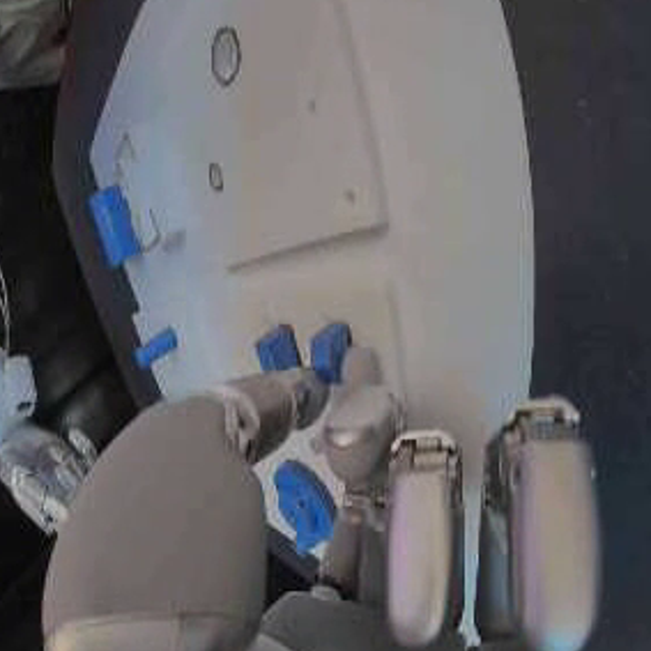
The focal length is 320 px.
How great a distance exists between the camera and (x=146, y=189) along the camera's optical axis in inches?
7.52

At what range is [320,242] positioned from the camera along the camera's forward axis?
0.14 metres

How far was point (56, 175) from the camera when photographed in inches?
17.97

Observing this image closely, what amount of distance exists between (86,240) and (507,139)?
1.848ft

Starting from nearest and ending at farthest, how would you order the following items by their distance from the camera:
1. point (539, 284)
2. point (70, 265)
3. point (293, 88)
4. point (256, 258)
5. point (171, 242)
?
point (539, 284) < point (293, 88) < point (256, 258) < point (171, 242) < point (70, 265)

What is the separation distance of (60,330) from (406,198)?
105.5 centimetres

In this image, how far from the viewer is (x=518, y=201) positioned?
0.09m

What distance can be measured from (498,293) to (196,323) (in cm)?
21.2

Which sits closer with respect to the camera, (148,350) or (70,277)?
(148,350)

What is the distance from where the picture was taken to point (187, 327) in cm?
25.2

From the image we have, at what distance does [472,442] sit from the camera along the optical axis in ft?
0.40

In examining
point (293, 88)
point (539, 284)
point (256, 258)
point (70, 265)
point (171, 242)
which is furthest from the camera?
point (70, 265)

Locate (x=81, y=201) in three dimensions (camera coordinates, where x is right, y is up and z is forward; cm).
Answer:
(-35.6, 17.3, 38.0)

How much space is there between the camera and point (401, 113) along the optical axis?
0.10 meters

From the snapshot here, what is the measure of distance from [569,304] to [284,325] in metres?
0.13

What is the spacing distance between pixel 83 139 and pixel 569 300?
1.509 ft

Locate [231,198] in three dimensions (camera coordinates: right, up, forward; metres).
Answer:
(-0.047, 0.054, 0.157)

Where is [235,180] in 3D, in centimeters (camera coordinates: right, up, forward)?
(-4.3, 5.9, 15.0)

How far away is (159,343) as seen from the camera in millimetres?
244

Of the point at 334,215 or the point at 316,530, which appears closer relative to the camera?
the point at 334,215

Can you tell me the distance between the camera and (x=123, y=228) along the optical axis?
0.25 metres

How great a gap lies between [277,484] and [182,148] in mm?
199

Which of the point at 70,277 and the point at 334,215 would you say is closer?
the point at 334,215
